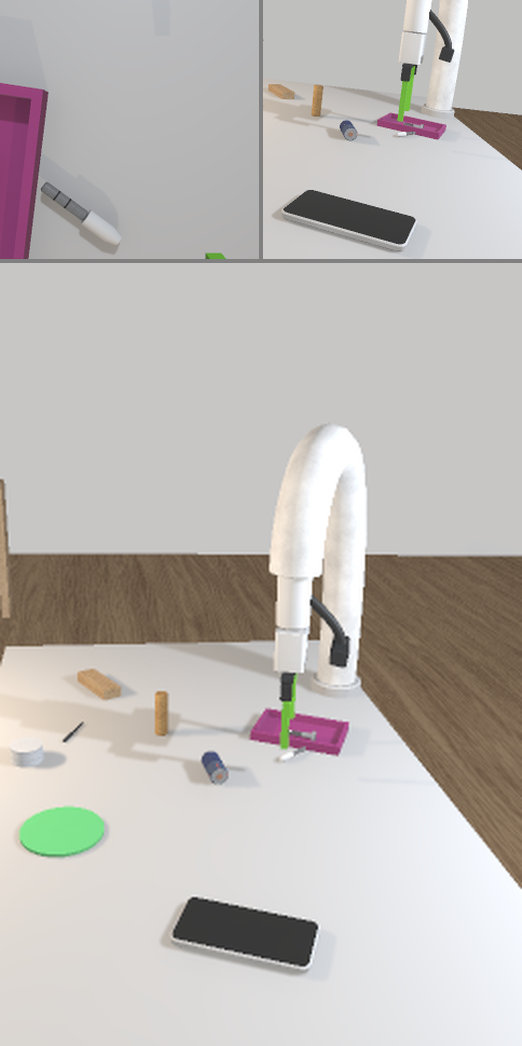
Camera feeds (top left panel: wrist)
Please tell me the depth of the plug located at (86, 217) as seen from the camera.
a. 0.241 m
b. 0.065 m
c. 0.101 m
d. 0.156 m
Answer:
d
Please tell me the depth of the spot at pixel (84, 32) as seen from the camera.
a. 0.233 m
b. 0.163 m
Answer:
b
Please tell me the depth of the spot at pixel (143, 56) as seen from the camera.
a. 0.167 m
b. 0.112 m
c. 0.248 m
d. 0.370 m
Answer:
a
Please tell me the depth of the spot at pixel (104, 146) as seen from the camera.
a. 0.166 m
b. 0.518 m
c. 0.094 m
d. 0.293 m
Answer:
a
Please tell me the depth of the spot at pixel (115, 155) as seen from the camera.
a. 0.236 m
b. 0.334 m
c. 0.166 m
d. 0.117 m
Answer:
c
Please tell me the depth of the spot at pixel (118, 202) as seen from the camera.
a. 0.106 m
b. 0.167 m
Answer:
b
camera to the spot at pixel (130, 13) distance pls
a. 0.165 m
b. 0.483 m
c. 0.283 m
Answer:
a
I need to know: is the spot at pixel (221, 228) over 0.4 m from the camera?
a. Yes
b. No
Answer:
b
